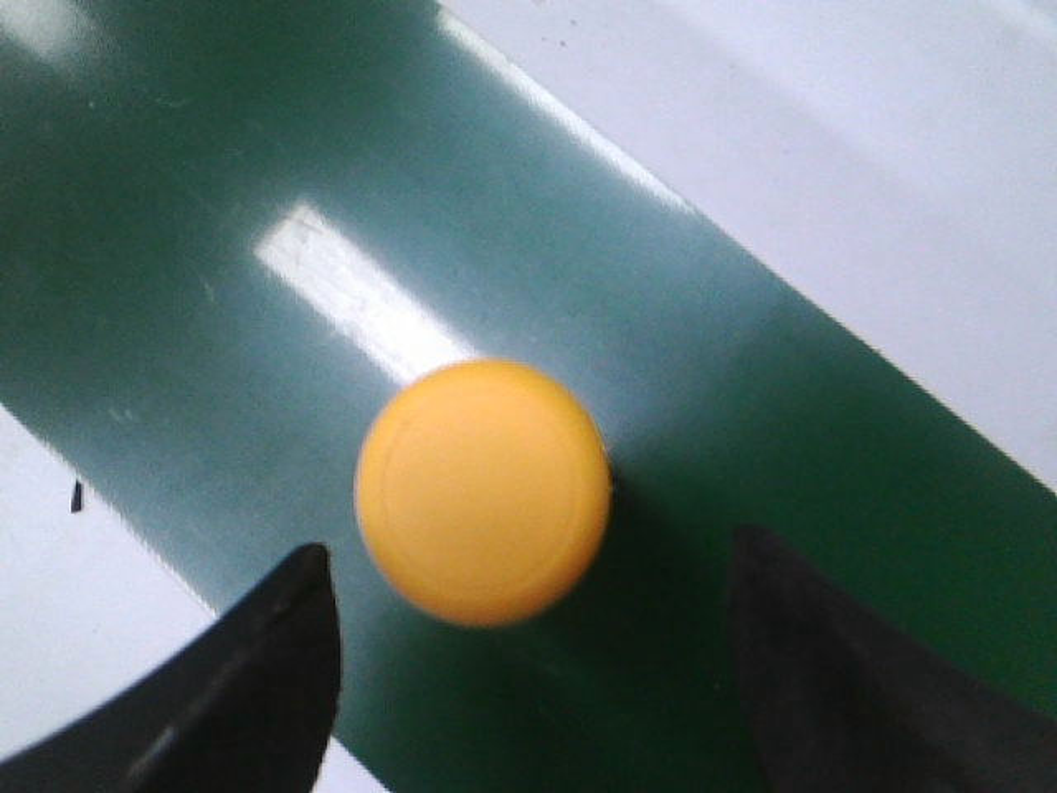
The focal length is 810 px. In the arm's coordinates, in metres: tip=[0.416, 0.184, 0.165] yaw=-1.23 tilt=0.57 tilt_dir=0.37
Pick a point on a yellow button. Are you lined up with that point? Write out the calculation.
Yellow button: at (483, 489)
Spot straight below the gripper: (544, 600)
Gap right in the image ≈ -0.009 m
Gap up in the image ≈ 0.017 m
Image right, in the arm's axes = (cos(yaw), sin(yaw)) = (cos(-1.23), sin(-1.23)) = (0.334, -0.942)
Image up, in the arm's axes = (-sin(yaw), cos(yaw)) = (0.942, 0.334)
Move = gap right × image right + gap up × image up = -0.009 × (0.334, -0.942) + 0.017 × (0.942, 0.334) = (0.013, 0.014) m
Target = tip + move = (0.416, 0.184) + (0.013, 0.014) = (0.429, 0.198) m
Length of the move = √(0.013² + 0.014²) = 0.019 m
Lined up (within 0.02 m)? 0.019 < 0.02, so yes
